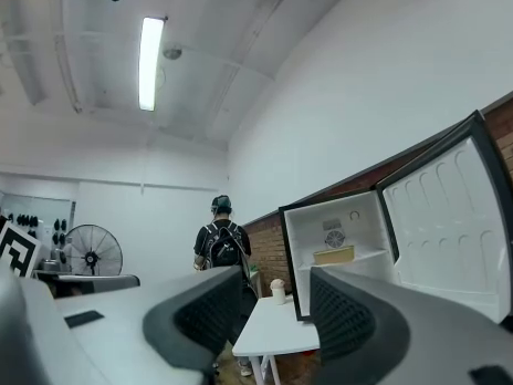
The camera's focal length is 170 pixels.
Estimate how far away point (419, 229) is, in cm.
38.1
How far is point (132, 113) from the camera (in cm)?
207.2
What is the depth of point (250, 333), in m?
0.513
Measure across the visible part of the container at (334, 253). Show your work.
Actual size ≈ 15.1 cm
Edge pixels: (314, 259), (354, 253)
Size in pixels = √((354 − 314)² + (259 − 253)²) = 40 px
